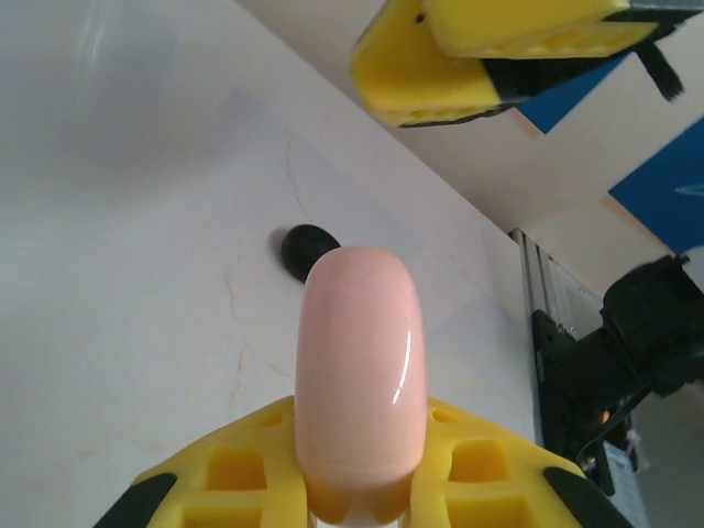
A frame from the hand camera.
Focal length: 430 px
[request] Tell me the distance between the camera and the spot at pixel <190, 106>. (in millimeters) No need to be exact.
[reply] Roughly 356mm.
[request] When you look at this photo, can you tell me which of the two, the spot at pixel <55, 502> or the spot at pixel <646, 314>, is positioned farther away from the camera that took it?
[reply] The spot at pixel <646, 314>.
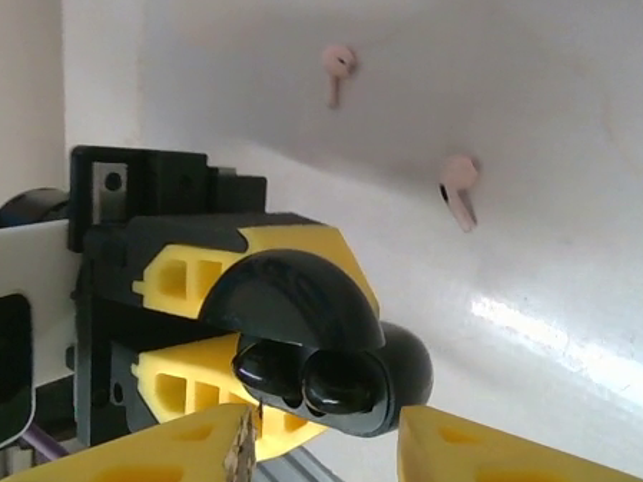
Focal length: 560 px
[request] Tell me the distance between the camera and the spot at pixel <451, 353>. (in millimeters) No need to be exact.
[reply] Roughly 266mm.
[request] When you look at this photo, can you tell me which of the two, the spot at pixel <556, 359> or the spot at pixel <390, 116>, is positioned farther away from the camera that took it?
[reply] The spot at pixel <390, 116>.
